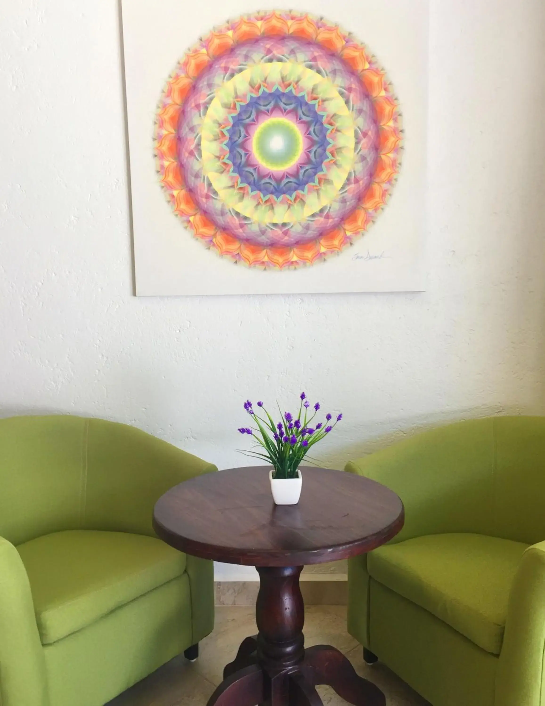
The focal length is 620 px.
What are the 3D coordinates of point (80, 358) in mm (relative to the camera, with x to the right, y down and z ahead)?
(-780, 24, 2510)

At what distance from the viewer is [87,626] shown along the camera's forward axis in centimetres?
177

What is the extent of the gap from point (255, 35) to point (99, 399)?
1.54 m

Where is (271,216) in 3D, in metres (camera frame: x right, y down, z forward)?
(0.00, -0.53, 2.39)

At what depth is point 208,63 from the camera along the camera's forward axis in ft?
7.63

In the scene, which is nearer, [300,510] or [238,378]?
[300,510]

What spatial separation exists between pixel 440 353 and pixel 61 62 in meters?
1.85

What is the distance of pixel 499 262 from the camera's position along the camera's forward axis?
7.83 feet

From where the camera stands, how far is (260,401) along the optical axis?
2146 millimetres

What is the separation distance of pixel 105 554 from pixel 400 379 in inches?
50.3

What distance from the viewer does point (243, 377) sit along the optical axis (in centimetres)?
249

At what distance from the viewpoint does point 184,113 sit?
236 centimetres

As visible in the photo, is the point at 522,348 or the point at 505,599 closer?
the point at 505,599

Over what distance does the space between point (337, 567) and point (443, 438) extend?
76 centimetres

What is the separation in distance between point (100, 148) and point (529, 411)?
198 cm

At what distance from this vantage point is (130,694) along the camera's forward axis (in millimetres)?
2062

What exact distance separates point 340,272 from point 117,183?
0.94 m

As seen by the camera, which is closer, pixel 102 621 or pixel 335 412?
pixel 102 621

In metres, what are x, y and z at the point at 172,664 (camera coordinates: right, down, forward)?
(-0.36, 1.11, 2.20)

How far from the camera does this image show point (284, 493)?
1.76 meters

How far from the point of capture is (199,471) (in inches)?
82.1
